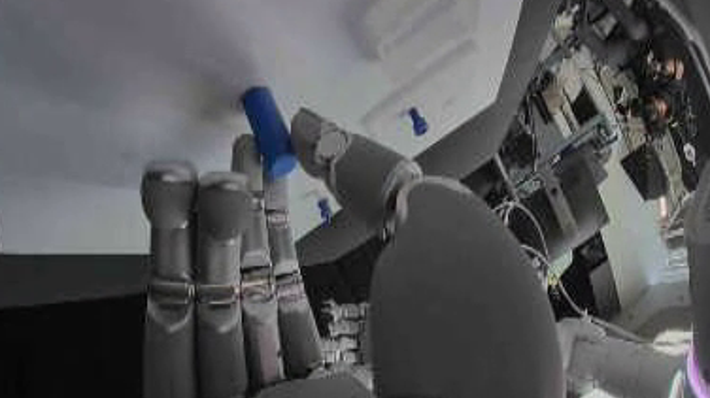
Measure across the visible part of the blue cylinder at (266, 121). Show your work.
Physical size ≈ 4.6 cm
Endpoints: (255, 87), (285, 175)
Size in the image = √((285 - 255)² + (175 - 87)²) = 93 px
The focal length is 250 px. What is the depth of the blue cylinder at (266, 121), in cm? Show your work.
Depth = focal length × physical size / size in the image = 250 × 4.6 / 93 = 12.4 cm
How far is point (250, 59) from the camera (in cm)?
11.6
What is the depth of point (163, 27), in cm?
7.9
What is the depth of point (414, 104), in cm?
20.5
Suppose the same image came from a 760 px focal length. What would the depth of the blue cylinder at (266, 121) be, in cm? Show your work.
Depth = focal length × physical size / size in the image = 760 × 4.6 / 93 = 37.6 cm
